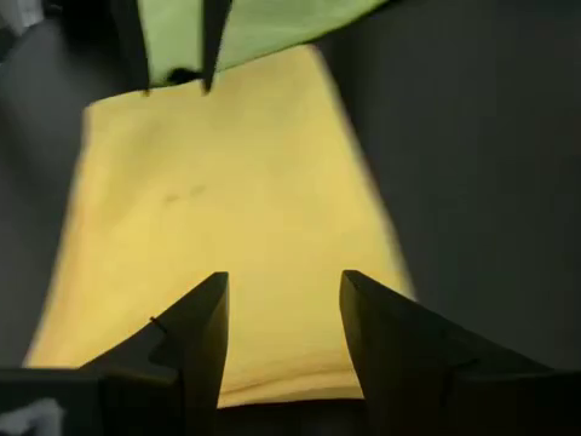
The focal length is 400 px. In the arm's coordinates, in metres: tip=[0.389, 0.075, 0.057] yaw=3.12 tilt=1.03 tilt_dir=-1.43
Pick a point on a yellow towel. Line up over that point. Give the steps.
Yellow towel: at (224, 185)
Where the gripper would land: (311, 354)
Gap right in the picture ≈ -0.038 m
Gap up in the picture ≈ 0.094 m
Picture right, in the arm's axes = (cos(yaw), sin(yaw)) = (cos(3.12), sin(3.12)) = (-1.000, 0.022)
Picture up, in the arm's axes = (-sin(yaw), cos(yaw)) = (-0.022, -1.000)
Move = gap right · picture right + gap up · picture up = -0.038 · (-1.000, 0.022) + 0.094 · (-0.022, -1.000) = (0.036, -0.095) m
New position = tip + move = (0.389, 0.075) + (0.036, -0.095) = (0.425, -0.020) m
Distance to move = √(0.036² + (-0.095)²) = 0.102 m
Lined up to begin with (within 0.02 m)? 0.102 ≥ 0.02, so no
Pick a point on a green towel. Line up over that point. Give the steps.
Green towel: at (272, 24)
Where the gripper would land: (311, 354)
Gap right in the picture ≈ -0.002 m
Gap up in the picture ≈ 0.242 m
Picture right, in the arm's axes = (cos(yaw), sin(yaw)) = (cos(3.12), sin(3.12)) = (-1.000, 0.022)
Picture up, in the arm's axes = (-sin(yaw), cos(yaw)) = (-0.022, -1.000)
Move = gap right · picture right + gap up · picture up = -0.002 · (-1.000, 0.022) + 0.242 · (-0.022, -1.000) = (-0.003, -0.242) m
New position = tip + move = (0.389, 0.075) + (-0.003, -0.242) = (0.386, -0.167) m
Distance to move = √((-0.003)² + (-0.242)²) = 0.242 m
Lined up to begin with (within 0.02 m)? 0.242 ≥ 0.02, so no
